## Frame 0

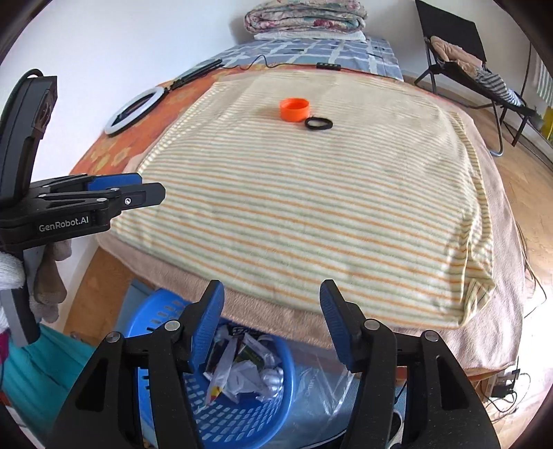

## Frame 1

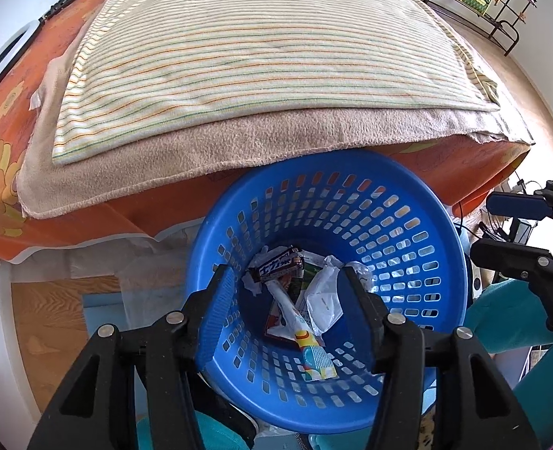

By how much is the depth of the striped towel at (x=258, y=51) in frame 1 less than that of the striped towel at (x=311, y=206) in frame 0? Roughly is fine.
63 mm.
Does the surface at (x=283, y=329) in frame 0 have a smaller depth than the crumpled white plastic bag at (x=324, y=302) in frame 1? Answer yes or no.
Yes.
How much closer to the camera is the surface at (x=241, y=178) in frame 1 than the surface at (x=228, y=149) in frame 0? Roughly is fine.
106 mm.
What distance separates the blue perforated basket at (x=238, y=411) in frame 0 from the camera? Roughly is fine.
About 294 mm.
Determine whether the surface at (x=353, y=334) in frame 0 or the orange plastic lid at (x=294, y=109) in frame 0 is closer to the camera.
The surface at (x=353, y=334) in frame 0.
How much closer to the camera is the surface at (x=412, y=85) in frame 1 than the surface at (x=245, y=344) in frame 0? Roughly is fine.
223 mm.
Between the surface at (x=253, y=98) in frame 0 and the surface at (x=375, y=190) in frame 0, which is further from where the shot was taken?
The surface at (x=253, y=98) in frame 0.
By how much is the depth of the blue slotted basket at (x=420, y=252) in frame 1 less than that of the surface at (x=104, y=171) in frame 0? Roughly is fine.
144 mm.
